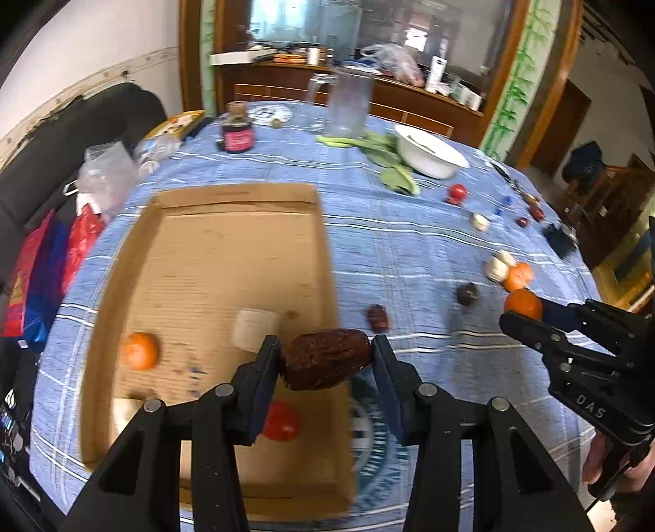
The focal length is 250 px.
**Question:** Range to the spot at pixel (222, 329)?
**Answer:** About 19.8 cm.

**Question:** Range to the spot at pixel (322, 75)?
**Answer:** About 33.1 cm.

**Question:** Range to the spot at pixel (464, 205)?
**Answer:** About 37.3 cm.

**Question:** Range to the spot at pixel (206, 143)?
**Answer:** About 37.8 cm.

